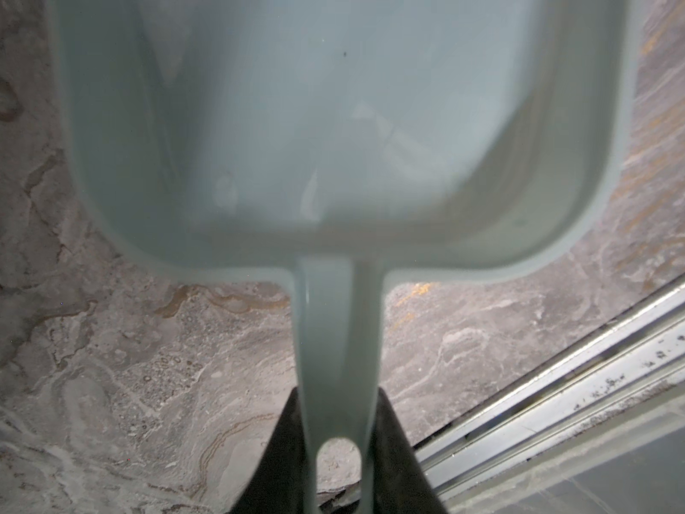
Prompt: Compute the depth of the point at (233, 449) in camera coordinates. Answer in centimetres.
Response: It's roughly 20.3 cm from the lens.

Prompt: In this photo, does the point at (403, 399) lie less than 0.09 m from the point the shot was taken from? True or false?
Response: False

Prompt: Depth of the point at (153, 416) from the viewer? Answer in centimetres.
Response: About 18.8 cm from the camera.

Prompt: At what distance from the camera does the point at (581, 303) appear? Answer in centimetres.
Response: Around 13.2 cm.

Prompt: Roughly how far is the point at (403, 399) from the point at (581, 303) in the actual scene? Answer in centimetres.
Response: ~10.1 cm

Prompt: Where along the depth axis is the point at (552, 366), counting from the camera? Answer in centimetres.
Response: It's 15.2 cm away.

